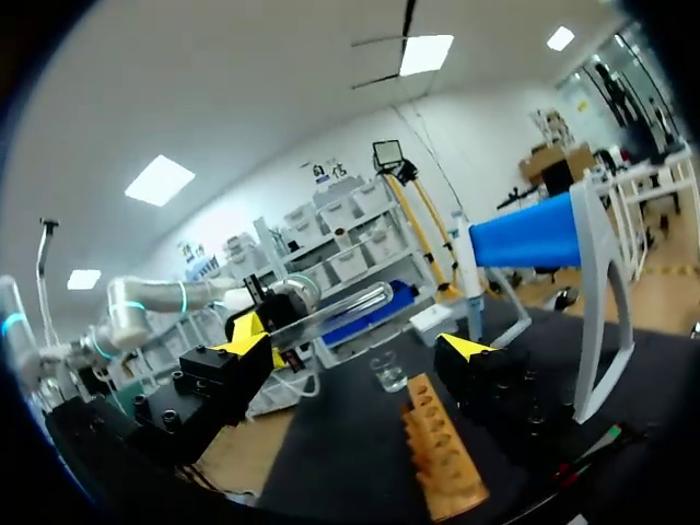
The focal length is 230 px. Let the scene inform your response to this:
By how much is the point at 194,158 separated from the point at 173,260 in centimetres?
158.5

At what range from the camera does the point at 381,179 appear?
1.952 m

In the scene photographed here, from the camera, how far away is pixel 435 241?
7.979 ft

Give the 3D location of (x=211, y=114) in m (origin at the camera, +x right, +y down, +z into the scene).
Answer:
(-1.172, -1.163, 1.353)

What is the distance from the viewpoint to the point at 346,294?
2475mm

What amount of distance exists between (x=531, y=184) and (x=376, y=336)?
2.984 m

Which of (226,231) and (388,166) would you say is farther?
(226,231)

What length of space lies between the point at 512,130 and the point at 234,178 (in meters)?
4.012

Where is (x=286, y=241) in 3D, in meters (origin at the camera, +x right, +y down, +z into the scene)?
(-0.748, -0.166, 2.436)

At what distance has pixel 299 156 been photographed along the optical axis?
2509mm

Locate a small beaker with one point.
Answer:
[389, 375]

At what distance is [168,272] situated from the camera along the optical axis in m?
2.451

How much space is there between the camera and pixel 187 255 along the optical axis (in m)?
2.464

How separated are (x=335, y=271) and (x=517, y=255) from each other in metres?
1.829

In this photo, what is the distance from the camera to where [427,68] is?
1.908m

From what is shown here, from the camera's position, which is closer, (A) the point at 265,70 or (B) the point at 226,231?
(A) the point at 265,70

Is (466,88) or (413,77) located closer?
(413,77)

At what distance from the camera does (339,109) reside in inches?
87.74
